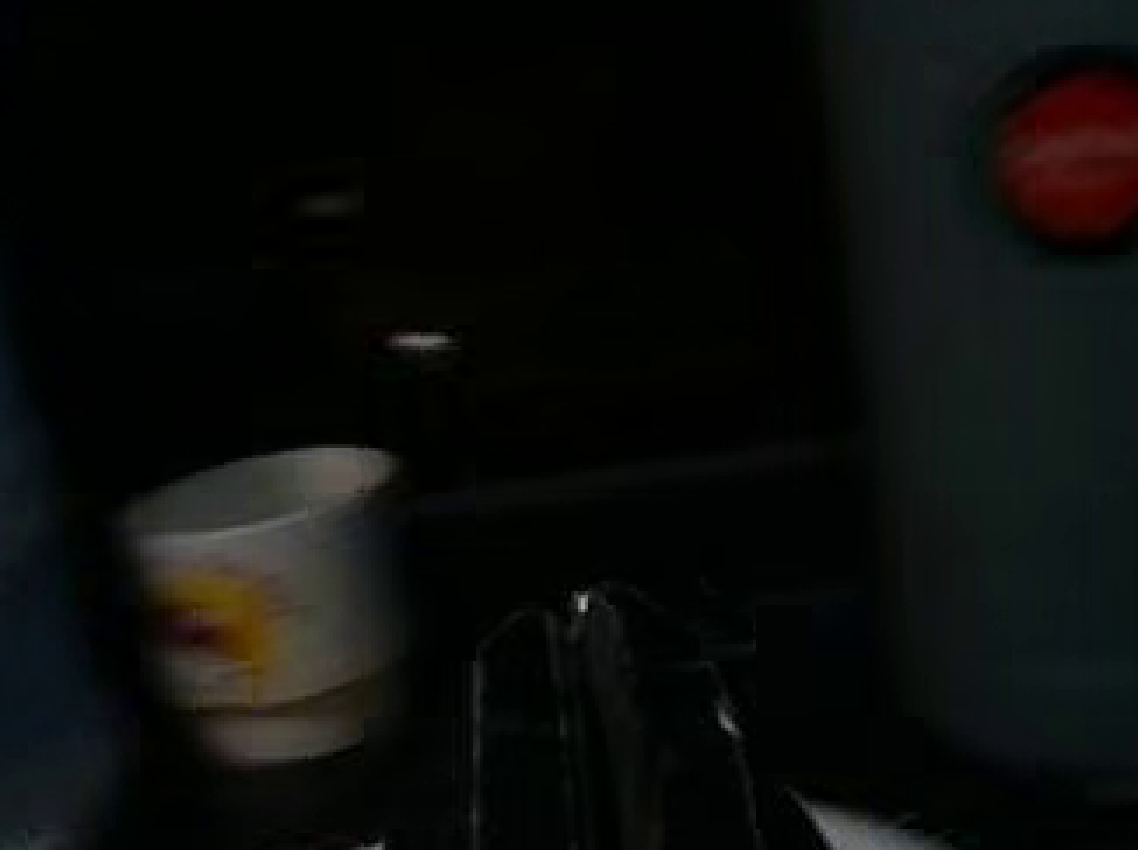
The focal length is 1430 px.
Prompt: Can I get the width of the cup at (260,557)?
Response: 0.078 m.

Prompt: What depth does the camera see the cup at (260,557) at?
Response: 0.428 m.

